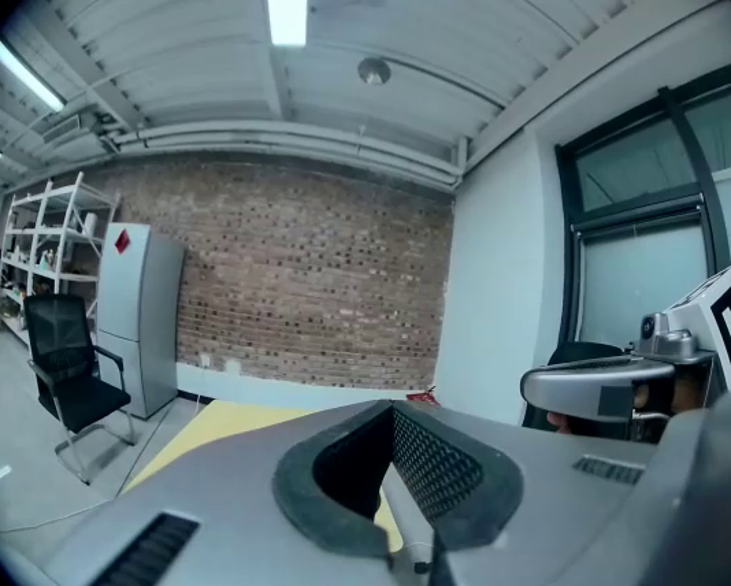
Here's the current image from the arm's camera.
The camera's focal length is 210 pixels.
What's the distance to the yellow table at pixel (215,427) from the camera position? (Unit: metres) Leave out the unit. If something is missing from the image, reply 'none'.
0.53
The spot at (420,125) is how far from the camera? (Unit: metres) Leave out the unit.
1.56
